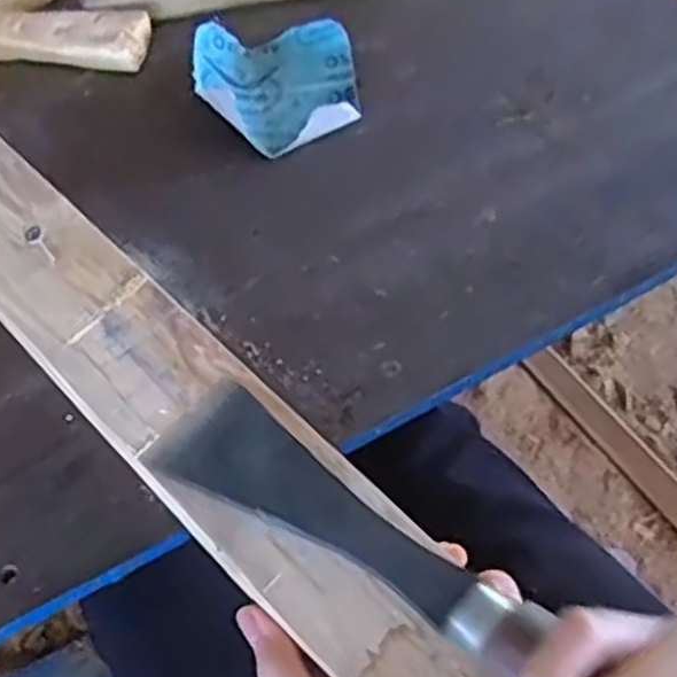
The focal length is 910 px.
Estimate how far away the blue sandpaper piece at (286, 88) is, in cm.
48.7
